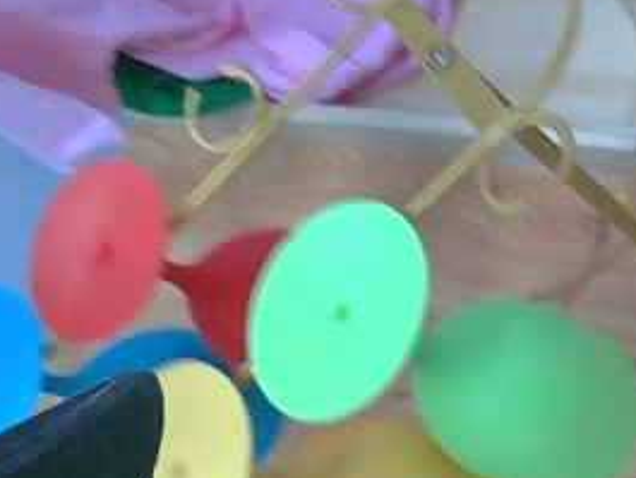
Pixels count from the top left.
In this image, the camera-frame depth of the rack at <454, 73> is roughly 31.8 cm.
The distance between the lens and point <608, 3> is 68.3 cm.
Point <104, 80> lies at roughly 74.4 cm from the camera.
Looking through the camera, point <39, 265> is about 40.7 cm away.
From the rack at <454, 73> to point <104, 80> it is 47.6 cm.
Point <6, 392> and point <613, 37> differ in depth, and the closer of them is point <6, 392>.
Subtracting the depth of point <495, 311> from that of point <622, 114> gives 27.6 cm.
